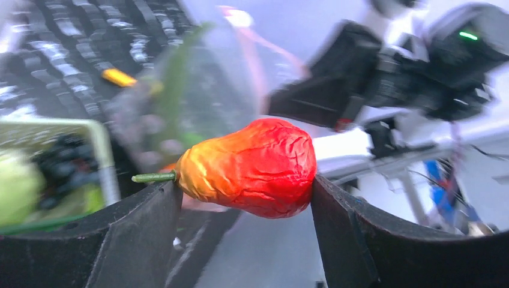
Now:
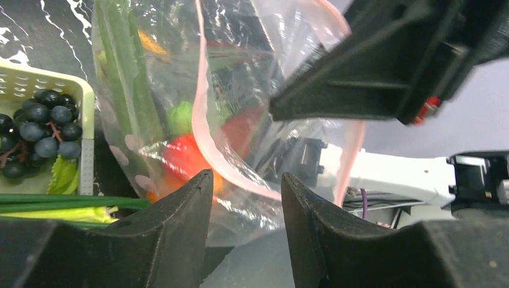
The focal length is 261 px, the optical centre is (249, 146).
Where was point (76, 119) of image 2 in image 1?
[95, 154]
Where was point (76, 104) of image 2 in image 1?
[92, 142]
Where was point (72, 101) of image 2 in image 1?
[88, 139]
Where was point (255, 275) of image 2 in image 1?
[241, 260]
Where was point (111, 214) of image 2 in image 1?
hidden
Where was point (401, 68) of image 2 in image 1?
[320, 98]
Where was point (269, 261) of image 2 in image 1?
[250, 247]
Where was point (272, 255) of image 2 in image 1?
[252, 241]
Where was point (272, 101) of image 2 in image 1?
moved
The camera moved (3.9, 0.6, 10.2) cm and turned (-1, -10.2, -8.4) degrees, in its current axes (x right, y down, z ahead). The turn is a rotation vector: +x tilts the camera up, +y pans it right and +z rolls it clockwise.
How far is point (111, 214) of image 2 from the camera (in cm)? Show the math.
In image 1: hidden, so can't triangulate
Depth: about 25.4 cm
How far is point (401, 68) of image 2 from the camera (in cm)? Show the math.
In image 1: (320, 98)
Lens distortion: small
Without the rotation = (320, 98) rotated by (1, 10.2, 8.4) degrees = (380, 105)
Shift in y = 105 - 68 = 37 px
Pixels from centre = 105 - 146 = -41 px
Depth = (focal length * move down - pixels from centre * move ahead) / shift = (261 * 0.6 - (-41) * 10.2) / 37 = (156.6 - (-418.2)) / 37 = 574.8 / 37 = 15.5 cm
